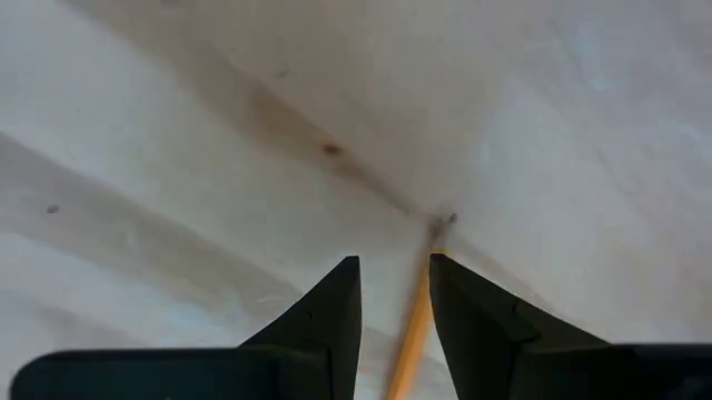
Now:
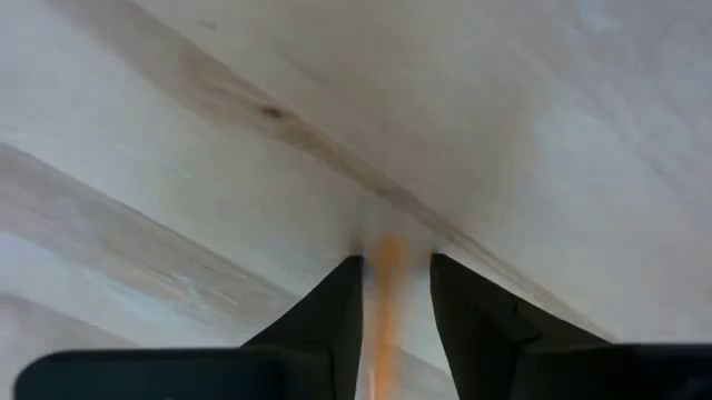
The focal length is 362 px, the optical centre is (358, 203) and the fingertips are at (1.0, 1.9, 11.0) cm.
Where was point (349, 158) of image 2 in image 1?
[391, 187]
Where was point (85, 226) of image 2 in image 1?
[137, 243]
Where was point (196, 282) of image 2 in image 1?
[239, 293]
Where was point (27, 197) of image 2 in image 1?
[87, 217]
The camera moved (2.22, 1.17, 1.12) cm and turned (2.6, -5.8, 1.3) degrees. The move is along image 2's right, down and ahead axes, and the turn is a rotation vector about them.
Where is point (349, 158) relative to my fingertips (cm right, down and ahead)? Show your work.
Same point in image 1: (391, 187)
Lens distortion: small
Corrected for the turn = (391, 187) rotated by (-2.6, 5.8, -1.3) degrees = (428, 202)
Disparity in x = 428 - 349 = 79 px
Pixels from centre = 428 - 358 = 70 px
Depth = (focal length * move right - pixels from centre * move ahead) / disparity = (362 * 2.22 - 70 * 1.12) / 79 = (803.64 - 78.4) / 79 = 725.24 / 79 = 9.2 cm
Right of the camera = (x - centre x) * depth / focal length = (349 - 358) * 9.2 / 362 = -0.2 cm
Down from the camera = (y - centre y) * depth / focal length = (158 - 203) * 9.2 / 362 = -1.1 cm
Offset = (right, down, depth) - fingertips = (-0.2, -1.1, 9.2) - (1.0, 1.9, 11.0) = (-1.2, -3.0, -1.8) cm
Would closing now pinch that exact spot? no
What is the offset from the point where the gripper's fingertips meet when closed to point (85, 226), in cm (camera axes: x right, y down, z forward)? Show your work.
Same point in image 1: (137, 243)
Lens distortion: small
Corrected for the turn = (137, 243) rotated by (-2.6, 5.8, -1.3) degrees = (184, 262)
Disparity in x = 184 - 85 = 99 px
Pixels from centre = 184 - 358 = -174 px
Depth = (focal length * move right - pixels from centre * move ahead) / disparity = (362 * 2.22 - (-174) * 1.12) / 99 = (803.64 - (-194.88)) / 99 = 998.52 / 99 = 10.1 cm
Right of the camera: about -7.8 cm
Down from the camera: about 0.6 cm
Offset = (right, down, depth) - fingertips = (-7.8, 0.6, 10.1) - (1.0, 1.9, 11.0) = (-8.8, -1.3, -0.9) cm
Would closing now pinch that exact spot? no
